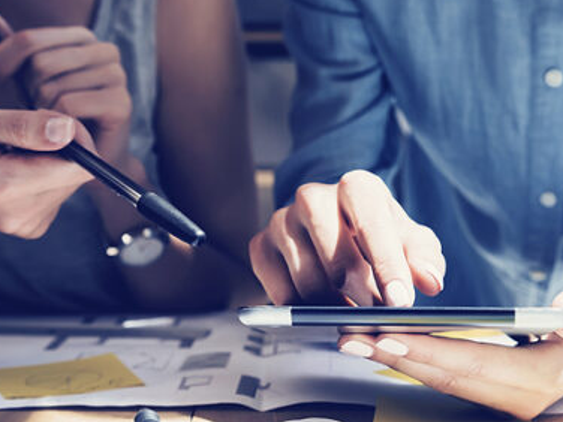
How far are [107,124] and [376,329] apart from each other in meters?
0.39

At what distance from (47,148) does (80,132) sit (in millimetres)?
64

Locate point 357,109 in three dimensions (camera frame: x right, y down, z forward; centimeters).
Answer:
(8, -10, 81)

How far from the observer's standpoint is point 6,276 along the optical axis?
83cm

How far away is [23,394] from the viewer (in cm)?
55

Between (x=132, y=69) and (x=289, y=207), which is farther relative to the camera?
(x=132, y=69)

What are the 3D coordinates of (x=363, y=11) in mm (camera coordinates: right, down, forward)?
(83, -204, 816)

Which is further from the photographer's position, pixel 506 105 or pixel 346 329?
pixel 506 105

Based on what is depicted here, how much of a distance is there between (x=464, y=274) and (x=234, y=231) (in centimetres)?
26

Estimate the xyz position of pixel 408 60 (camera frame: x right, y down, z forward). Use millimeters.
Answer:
(130, -155, 825)

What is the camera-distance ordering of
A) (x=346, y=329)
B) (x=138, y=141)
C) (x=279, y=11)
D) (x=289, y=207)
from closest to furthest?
(x=346, y=329) → (x=289, y=207) → (x=138, y=141) → (x=279, y=11)

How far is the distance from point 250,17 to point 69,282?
38cm

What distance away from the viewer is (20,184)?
63cm

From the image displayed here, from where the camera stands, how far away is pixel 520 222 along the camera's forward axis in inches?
33.0

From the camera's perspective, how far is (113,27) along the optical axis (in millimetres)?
809

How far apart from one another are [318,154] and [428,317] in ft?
1.19

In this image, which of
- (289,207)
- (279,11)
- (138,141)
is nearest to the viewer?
(289,207)

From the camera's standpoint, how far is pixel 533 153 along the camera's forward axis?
0.81 m

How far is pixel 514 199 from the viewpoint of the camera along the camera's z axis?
32.8 inches

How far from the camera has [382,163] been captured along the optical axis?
2.69ft

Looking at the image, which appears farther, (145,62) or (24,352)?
(145,62)

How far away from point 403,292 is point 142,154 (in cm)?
42

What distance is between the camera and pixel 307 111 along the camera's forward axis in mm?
827
